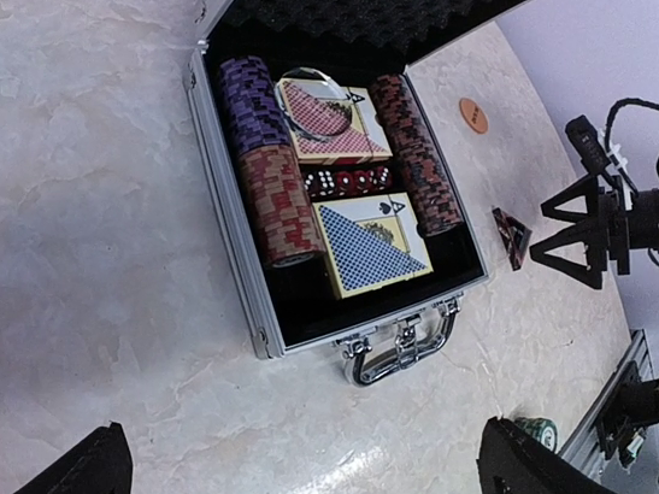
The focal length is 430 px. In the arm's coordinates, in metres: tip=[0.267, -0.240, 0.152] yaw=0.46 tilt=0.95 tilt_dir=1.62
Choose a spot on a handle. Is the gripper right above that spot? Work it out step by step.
Handle: at (410, 350)
Spot straight below the gripper: (173, 425)
Gap right in the picture ≈ 0.159 m
Gap up in the picture ≈ 0.048 m
Picture right, in the arm's axes = (cos(yaw), sin(yaw)) = (cos(0.46), sin(0.46)) = (0.896, 0.444)
Picture up, in the arm's axes = (-sin(yaw), cos(yaw)) = (-0.444, 0.896)
Move = gap right × picture right + gap up × picture up = 0.159 × (0.896, 0.444) + 0.048 × (-0.444, 0.896) = (0.121, 0.114) m
New position = tip + move = (0.267, -0.240) + (0.121, 0.114) = (0.388, -0.126) m
Length of the move = √(0.121² + 0.114²) = 0.166 m
Lined up (within 0.02 m)? 0.166 ≥ 0.02, so no
